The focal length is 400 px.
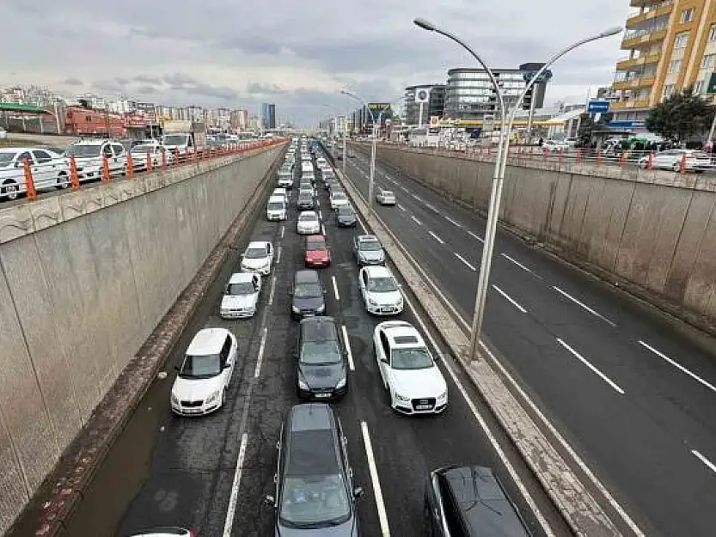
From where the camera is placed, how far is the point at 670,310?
18059 mm

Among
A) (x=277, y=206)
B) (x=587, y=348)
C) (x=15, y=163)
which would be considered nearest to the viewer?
(x=15, y=163)

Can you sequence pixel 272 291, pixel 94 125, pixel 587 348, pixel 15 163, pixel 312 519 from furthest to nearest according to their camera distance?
pixel 94 125 → pixel 272 291 → pixel 587 348 → pixel 15 163 → pixel 312 519

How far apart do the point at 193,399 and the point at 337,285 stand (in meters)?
10.7

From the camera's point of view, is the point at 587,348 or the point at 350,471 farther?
the point at 587,348

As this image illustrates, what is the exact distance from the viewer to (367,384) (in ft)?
42.3

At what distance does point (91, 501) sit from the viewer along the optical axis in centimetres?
848

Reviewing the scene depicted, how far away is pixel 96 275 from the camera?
37.5 ft

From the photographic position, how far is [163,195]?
17.5m

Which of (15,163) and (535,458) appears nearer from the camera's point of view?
(535,458)

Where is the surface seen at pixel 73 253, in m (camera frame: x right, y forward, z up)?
(-7.76, 10.33, 0.42)

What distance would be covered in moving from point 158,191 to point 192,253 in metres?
4.97

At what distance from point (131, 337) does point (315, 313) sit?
6.91 metres

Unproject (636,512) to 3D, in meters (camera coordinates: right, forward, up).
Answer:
(5.91, 8.92, -5.22)

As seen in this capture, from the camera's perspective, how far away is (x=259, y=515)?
8.41 m

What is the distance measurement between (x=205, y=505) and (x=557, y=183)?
90.3ft

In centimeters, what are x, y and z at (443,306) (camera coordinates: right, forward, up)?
(387, 1855, -174)

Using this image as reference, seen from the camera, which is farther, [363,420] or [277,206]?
[277,206]

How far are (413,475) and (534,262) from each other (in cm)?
1886

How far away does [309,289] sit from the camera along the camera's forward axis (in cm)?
1767

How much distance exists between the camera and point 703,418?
1192cm

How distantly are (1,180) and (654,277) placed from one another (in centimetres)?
2512

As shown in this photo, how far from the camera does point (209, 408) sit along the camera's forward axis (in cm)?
1116
